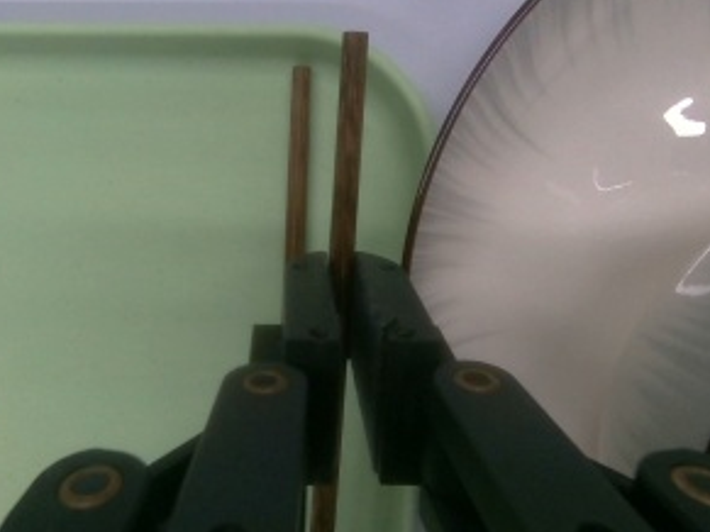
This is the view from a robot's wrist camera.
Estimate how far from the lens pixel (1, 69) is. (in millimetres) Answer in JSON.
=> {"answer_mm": 130}
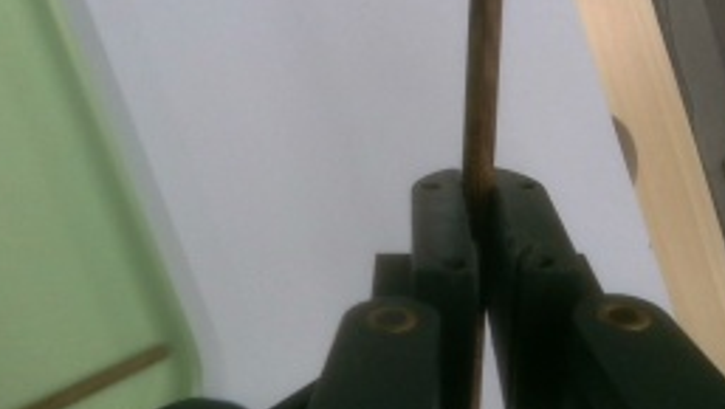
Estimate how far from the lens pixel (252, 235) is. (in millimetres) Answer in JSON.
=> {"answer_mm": 216}
